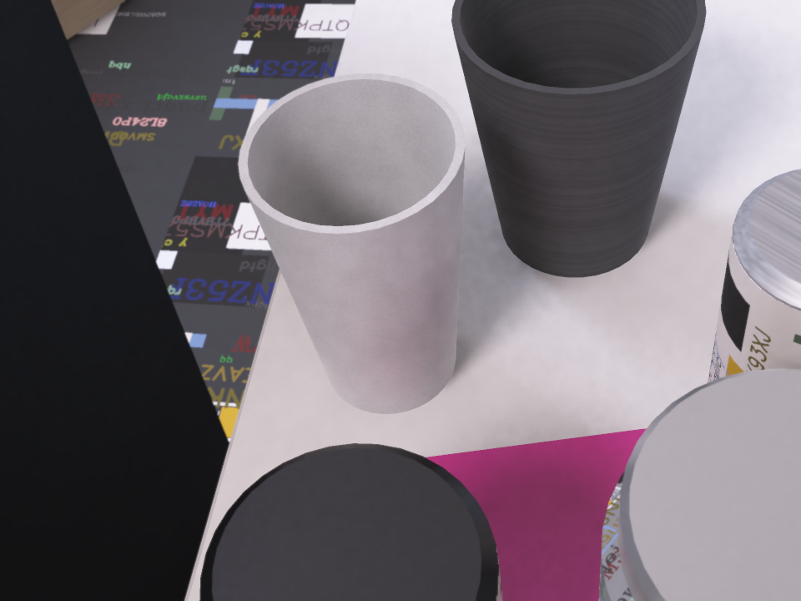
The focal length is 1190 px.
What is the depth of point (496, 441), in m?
0.438
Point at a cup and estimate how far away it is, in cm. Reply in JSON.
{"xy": [372, 270], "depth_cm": 37.3}
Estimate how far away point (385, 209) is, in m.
0.440
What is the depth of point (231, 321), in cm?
129.8
